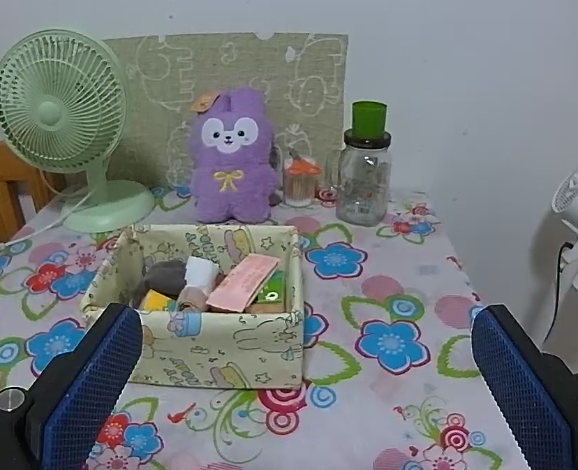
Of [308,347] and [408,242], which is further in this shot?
[408,242]

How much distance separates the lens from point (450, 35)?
645 mm

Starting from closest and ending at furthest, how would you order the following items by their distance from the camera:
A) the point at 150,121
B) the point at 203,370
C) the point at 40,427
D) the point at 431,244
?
1. the point at 40,427
2. the point at 203,370
3. the point at 431,244
4. the point at 150,121

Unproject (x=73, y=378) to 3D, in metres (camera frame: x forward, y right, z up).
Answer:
(0.081, -0.046, -0.032)

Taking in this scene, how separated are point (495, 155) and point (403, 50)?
0.899ft

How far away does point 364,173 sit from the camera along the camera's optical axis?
2.074 ft

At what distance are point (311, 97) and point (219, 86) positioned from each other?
0.163 metres

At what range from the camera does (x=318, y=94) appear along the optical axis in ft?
2.333

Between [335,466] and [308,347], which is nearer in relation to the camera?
[335,466]

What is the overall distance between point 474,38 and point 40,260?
0.801m

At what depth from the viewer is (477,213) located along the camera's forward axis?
0.809 m

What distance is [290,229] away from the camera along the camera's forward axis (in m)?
0.473

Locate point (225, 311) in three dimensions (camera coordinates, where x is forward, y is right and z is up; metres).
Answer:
(0.399, -0.060, -0.073)

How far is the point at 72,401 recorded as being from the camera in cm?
7.6

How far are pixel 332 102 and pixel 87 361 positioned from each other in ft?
2.266

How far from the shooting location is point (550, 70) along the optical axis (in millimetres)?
658

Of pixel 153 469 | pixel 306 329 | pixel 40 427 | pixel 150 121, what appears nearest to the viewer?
pixel 40 427

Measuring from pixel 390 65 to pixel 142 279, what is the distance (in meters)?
0.529

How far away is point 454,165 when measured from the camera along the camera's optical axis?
2.503ft

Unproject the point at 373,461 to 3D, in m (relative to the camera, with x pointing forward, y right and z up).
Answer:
(0.323, 0.068, -0.193)

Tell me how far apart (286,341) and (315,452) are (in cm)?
10.1

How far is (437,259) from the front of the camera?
588mm
